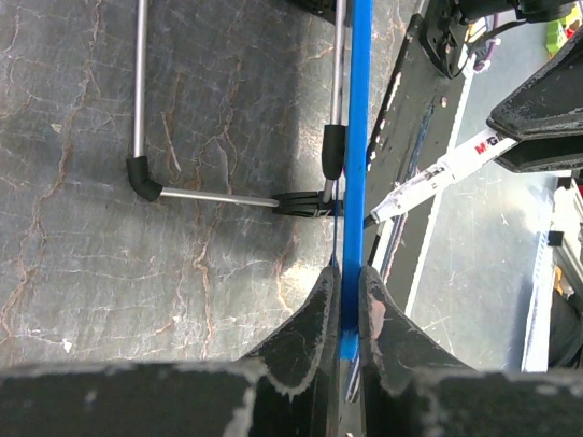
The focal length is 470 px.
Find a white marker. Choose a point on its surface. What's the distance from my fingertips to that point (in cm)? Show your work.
Where the fingertips would meet: pixel (349, 278), depth ~ 14.9 cm
White marker: pixel (470, 156), depth ~ 15.1 cm
Forward = object depth - fingertip depth = 15.1 - 14.9 = 0.2 cm
Right of the fingertips ~ 3.9 cm
Down from the fingertips ~ -3.9 cm
Distance = sqrt(forward**2 + right**2 + down**2) = sqrt(0.2**2 + 3.9**2 + (-3.9)**2) = 5.5 cm
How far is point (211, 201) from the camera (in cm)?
29.0
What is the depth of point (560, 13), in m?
0.459
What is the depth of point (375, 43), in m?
0.422
